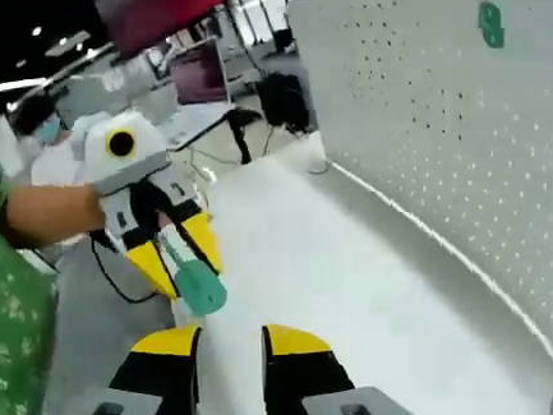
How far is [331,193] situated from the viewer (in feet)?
1.80

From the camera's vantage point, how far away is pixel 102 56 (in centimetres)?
425.5

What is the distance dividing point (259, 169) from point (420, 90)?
47.6 cm

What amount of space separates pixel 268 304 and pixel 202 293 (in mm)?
246

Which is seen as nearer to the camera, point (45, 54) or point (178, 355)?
point (178, 355)

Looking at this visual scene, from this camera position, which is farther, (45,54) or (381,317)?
(45,54)

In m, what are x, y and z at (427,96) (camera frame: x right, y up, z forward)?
(0.197, 0.136, 0.284)

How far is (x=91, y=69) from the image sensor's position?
4.24 m

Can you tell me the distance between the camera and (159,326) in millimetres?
380

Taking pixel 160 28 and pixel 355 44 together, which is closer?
pixel 355 44

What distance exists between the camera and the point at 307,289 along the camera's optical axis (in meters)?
0.39

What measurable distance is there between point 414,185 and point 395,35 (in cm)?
22.8

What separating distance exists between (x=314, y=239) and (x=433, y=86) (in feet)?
1.01

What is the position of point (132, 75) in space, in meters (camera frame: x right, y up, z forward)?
(-3.023, 2.886, 4.728)

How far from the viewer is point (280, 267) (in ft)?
1.42

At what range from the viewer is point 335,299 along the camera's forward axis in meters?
0.36

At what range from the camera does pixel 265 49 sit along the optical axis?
454.2cm
